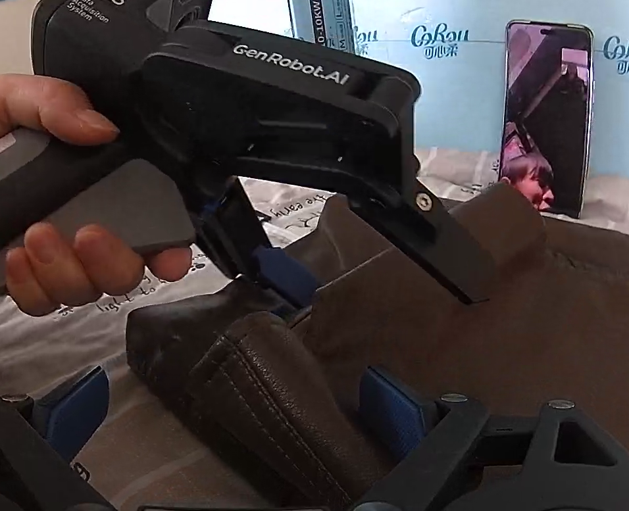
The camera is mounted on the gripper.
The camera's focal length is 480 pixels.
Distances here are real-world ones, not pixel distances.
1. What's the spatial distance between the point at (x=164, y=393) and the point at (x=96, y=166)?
~10.6 cm
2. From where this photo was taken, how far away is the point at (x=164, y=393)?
I'd estimate 20.6 cm.
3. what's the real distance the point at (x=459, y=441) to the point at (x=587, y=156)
I get 35.2 cm.
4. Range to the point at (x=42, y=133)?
Roughly 15.2 cm.
